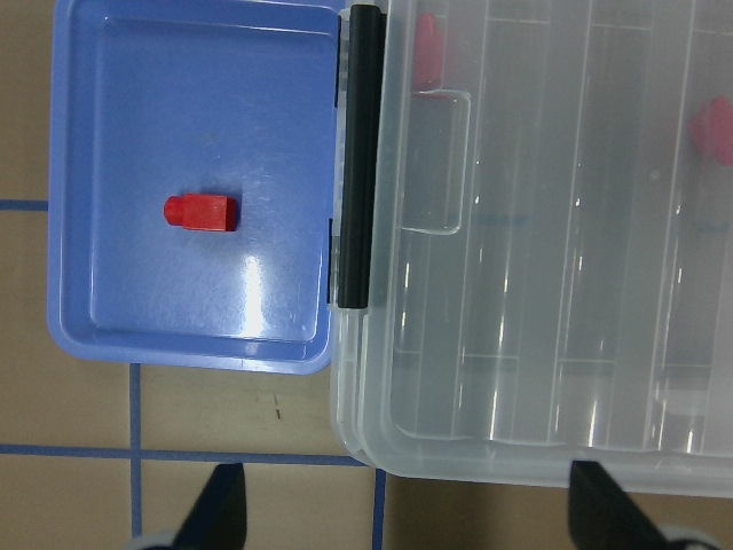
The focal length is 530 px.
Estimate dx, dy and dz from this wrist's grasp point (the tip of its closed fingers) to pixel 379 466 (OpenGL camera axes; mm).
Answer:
(-7, -61, -169)

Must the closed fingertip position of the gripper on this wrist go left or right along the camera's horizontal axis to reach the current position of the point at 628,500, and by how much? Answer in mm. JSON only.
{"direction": "right", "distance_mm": 47}

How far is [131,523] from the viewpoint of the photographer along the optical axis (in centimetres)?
52.1

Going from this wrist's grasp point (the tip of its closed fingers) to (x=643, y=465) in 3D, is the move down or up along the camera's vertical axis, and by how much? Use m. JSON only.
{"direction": "down", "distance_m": 0.063}

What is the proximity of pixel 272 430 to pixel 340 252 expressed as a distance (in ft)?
0.86

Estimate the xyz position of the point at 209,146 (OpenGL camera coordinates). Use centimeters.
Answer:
(-14.9, 11.8, -48.6)

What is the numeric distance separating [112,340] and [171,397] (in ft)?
0.25

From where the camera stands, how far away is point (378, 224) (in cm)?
32.4

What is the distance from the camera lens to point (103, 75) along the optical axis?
0.48m

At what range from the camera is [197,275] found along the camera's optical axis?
497 mm

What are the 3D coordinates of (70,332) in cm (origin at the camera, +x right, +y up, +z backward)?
(-27.2, -5.3, -47.7)

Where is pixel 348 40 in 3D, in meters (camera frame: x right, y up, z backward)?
(-0.013, 0.138, -0.314)

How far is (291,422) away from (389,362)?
8.44 inches

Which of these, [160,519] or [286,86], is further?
[160,519]

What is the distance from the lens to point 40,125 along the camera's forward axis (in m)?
0.48

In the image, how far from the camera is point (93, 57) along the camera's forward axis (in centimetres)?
47.4

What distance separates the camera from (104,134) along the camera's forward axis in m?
0.48

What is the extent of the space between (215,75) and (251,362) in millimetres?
262

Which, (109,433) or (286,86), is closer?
(286,86)

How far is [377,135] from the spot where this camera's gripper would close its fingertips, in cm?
21.2

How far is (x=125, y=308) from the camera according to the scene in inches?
19.66

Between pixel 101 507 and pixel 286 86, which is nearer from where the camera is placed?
pixel 286 86

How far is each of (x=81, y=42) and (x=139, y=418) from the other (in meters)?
0.35

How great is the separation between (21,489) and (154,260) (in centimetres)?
26.6

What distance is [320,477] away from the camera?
20.32 inches
